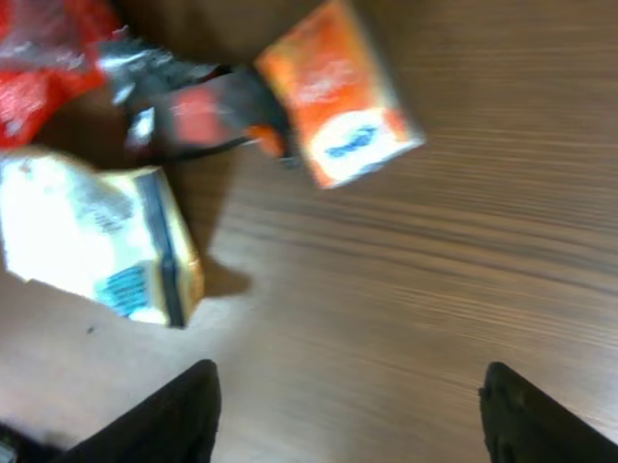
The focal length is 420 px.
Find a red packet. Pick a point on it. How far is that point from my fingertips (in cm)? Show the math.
Where the fingertips would meet: at (348, 383), depth: about 9.5 cm
Red packet: at (322, 70), depth: about 19.3 cm
Forward = object depth - fingertip depth = 19.3 - 9.5 = 9.8 cm
Right of the fingertips: about -1.2 cm
Down from the fingertips: about -10.9 cm
Distance = sqrt(forward^2 + right^2 + down^2) = sqrt(9.8^2 + (-1.2)^2 + (-10.9)^2) = 14.7 cm
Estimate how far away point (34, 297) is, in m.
0.429
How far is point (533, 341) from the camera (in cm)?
21.7
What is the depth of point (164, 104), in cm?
24.5
